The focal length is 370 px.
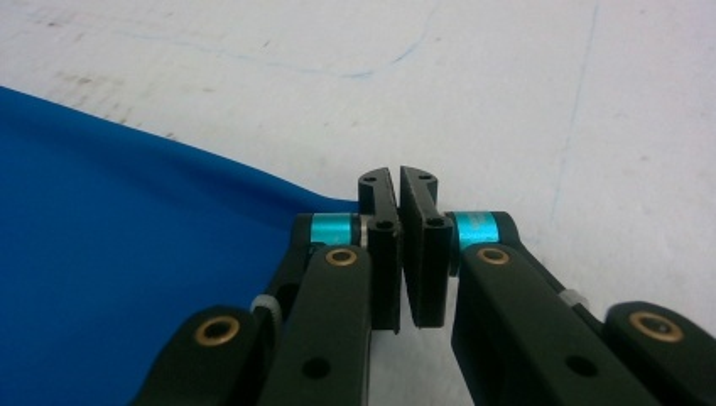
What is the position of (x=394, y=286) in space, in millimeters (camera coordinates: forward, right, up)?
(87, 9, -20)

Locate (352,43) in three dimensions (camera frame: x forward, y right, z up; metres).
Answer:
(0.180, -0.003, 0.078)

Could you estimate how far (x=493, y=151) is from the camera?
0.137 metres

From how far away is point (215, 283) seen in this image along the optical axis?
0.119m

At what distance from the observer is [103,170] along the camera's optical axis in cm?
15.6

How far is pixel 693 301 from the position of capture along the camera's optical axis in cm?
10.4

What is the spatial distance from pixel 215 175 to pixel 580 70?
0.154 metres

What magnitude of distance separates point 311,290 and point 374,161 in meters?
0.086

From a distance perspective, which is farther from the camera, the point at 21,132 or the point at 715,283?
the point at 21,132

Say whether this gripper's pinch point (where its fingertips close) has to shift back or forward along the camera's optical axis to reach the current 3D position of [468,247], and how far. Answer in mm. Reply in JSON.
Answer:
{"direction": "back", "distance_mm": 37}

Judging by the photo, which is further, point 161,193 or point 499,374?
point 161,193

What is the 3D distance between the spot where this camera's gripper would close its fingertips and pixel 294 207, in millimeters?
32

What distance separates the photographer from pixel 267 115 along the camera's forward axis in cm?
16.3

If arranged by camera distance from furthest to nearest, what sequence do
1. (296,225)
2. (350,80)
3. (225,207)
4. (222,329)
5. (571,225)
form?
(350,80) > (225,207) > (571,225) > (296,225) > (222,329)

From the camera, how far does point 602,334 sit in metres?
0.060

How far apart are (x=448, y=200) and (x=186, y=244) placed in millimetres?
96

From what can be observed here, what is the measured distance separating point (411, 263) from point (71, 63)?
22.8cm

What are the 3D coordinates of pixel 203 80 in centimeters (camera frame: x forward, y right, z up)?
(18.2, -7.6, 6.1)

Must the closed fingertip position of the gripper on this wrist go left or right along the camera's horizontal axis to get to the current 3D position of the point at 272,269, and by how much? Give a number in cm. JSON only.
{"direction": "left", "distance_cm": 3.4}

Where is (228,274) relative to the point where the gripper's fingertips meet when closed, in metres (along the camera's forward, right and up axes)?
(0.005, -0.050, -0.017)

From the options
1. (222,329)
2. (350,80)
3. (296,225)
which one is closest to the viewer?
(222,329)

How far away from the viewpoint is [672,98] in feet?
0.452

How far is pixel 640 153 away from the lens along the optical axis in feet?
0.421

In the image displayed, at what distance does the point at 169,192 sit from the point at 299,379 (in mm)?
123

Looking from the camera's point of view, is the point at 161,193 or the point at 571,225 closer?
the point at 571,225

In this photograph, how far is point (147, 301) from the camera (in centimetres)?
12.4

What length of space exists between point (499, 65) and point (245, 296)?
0.138m
